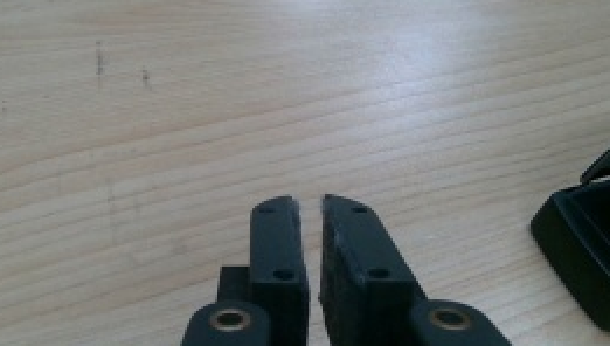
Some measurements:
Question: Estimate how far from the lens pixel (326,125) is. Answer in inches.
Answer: About 8.6 inches.

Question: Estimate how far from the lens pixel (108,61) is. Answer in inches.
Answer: About 9.6 inches.

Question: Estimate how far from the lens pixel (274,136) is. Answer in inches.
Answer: About 8.3 inches.

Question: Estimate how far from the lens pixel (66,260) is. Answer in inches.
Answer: About 6.4 inches.

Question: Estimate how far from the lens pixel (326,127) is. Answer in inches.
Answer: About 8.5 inches.

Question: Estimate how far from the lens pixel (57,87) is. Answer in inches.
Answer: About 9.0 inches.

